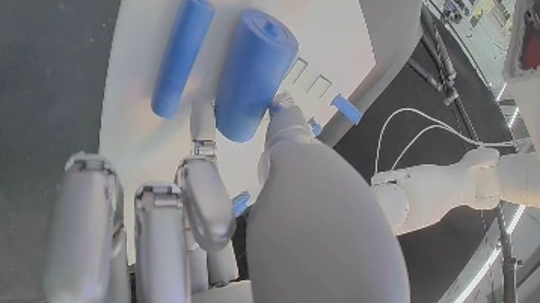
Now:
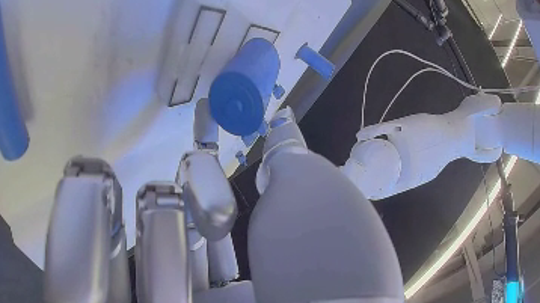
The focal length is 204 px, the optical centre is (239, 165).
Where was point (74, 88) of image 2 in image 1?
[210, 79]
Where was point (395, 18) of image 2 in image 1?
[408, 80]
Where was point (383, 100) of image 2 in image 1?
[395, 152]
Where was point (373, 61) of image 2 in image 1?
[387, 117]
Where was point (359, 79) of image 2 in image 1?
[374, 134]
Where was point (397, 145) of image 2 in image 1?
[405, 189]
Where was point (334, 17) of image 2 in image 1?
[361, 75]
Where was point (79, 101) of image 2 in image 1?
[207, 90]
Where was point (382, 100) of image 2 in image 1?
[393, 152]
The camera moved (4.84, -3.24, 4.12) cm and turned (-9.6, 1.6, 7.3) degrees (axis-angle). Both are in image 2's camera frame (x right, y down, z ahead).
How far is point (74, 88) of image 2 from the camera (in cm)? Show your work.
In image 1: (210, 79)
Lens distortion: too large to triangulate
Estimated depth ≈ 7.4 cm
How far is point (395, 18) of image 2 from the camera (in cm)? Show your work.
In image 1: (408, 80)
Lens distortion: too large to triangulate
Estimated depth ≈ 47.3 cm
